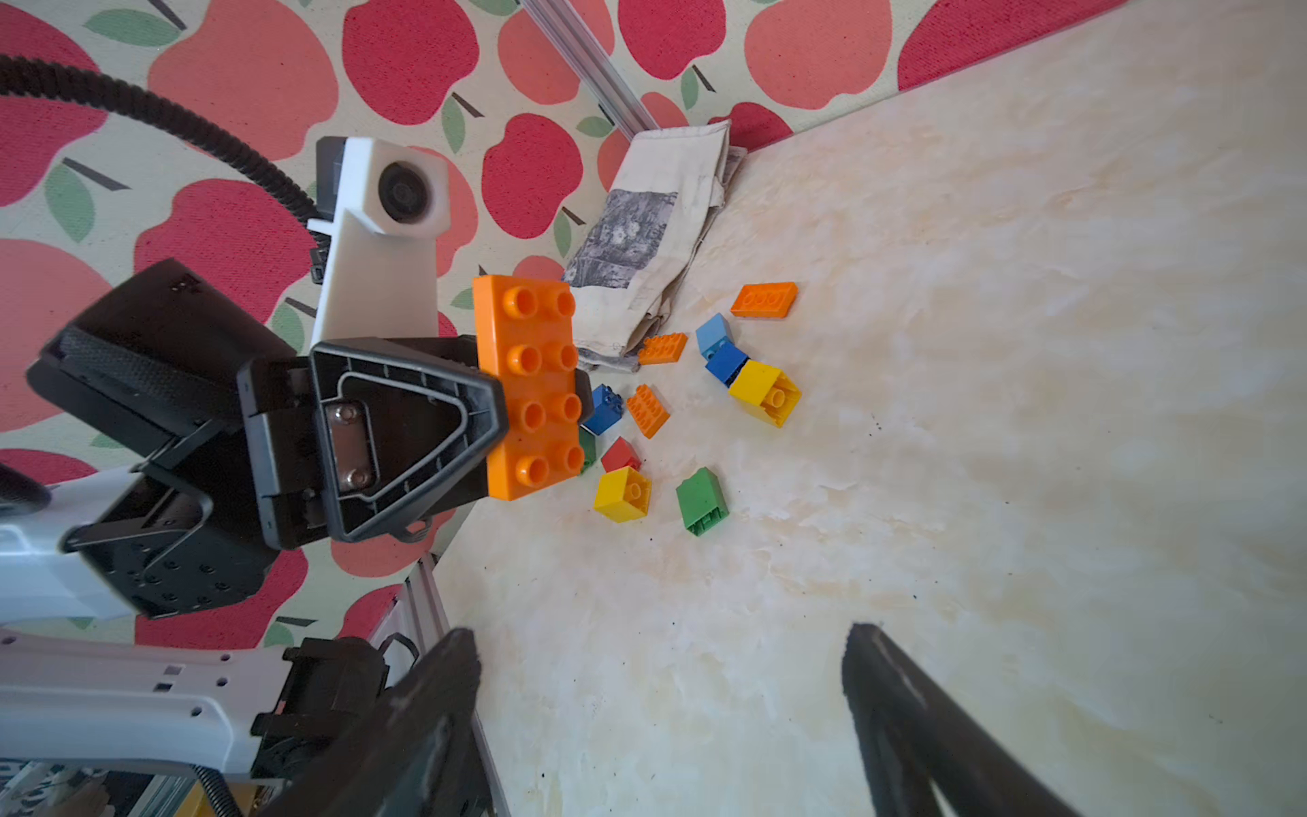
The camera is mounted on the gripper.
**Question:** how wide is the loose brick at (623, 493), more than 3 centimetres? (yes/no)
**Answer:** Yes

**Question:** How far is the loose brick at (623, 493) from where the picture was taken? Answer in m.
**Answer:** The range from the camera to the loose brick at (623, 493) is 0.398 metres.

